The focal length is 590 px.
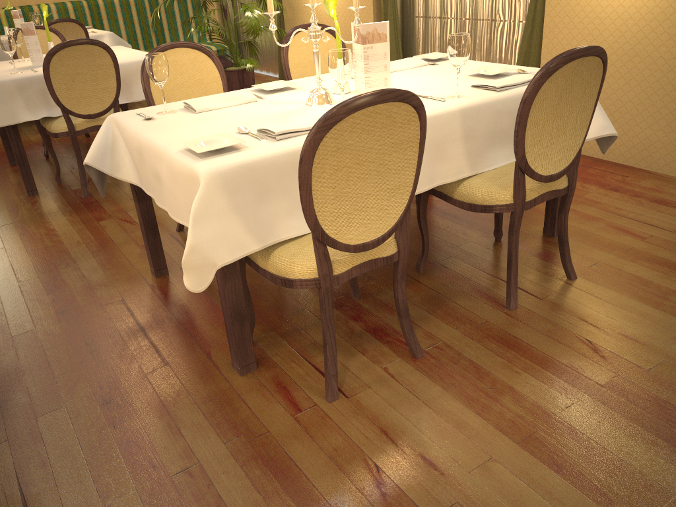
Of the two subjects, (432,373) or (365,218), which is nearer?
(365,218)

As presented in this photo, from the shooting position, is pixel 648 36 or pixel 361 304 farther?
pixel 648 36

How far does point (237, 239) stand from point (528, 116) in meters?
1.03

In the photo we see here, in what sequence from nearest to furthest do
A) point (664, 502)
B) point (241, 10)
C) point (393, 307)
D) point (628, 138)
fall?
point (664, 502), point (393, 307), point (628, 138), point (241, 10)

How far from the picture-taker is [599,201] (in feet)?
10.3

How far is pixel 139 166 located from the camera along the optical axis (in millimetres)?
2176

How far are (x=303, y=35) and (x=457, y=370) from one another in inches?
83.8

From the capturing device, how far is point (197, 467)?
1.67m

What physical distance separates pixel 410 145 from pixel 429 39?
11.9 feet

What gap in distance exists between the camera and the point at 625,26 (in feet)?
11.0

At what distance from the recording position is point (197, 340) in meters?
2.24

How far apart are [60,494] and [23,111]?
280 centimetres

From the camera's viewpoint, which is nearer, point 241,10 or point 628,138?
point 628,138

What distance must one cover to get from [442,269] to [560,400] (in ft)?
3.00

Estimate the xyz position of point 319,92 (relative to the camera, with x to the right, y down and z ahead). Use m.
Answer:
(-0.07, -0.63, 2.27)

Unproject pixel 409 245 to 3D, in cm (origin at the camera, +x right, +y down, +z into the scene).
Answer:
(35, -4, 284)

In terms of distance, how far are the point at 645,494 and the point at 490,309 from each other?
91 centimetres

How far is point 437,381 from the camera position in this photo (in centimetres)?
192

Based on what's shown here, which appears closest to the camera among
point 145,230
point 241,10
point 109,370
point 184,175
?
point 184,175

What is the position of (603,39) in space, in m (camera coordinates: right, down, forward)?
(1.59, -1.28, 3.50)

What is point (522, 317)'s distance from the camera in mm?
2222

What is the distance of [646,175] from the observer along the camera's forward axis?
135 inches

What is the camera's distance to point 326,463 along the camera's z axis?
1.65 meters
